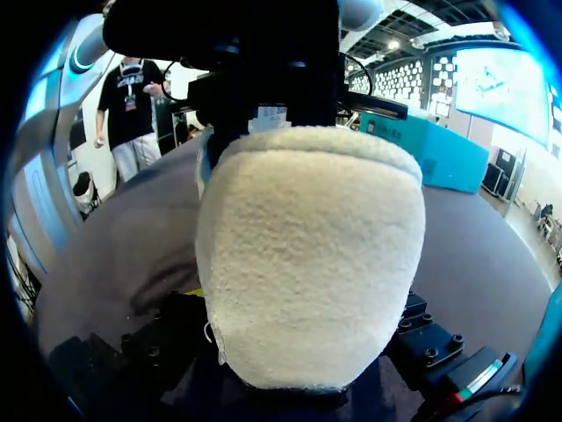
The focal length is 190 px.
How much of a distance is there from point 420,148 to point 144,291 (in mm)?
469

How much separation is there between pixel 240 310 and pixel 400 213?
0.052m

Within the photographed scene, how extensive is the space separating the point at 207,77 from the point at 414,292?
0.224 m

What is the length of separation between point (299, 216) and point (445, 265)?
0.692 ft

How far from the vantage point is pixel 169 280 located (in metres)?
0.129

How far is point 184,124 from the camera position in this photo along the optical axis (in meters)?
2.692

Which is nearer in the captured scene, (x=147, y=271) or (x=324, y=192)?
(x=324, y=192)

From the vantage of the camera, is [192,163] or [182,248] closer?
[182,248]

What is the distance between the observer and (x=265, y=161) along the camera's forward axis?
44 millimetres

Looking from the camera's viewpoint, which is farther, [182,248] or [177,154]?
[177,154]

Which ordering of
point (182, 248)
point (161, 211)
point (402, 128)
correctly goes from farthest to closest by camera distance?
point (402, 128) > point (161, 211) > point (182, 248)

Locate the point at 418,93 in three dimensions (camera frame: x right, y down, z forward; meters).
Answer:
(4.233, -4.148, 4.143)

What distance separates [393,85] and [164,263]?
24.015 feet

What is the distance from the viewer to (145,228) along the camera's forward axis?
182mm

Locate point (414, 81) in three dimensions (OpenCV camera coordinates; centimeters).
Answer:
(413.3, -458.5, 398.2)

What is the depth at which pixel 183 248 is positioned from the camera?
0.163 meters

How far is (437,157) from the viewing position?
0.957 feet

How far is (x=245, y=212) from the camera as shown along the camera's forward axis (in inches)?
1.71

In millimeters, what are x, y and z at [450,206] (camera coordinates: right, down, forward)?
(309, -20, 268)

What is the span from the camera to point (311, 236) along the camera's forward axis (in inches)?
1.70

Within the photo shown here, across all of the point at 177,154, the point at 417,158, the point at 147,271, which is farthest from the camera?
the point at 177,154

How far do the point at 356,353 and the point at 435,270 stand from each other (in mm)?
169

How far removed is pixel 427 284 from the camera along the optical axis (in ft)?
0.445
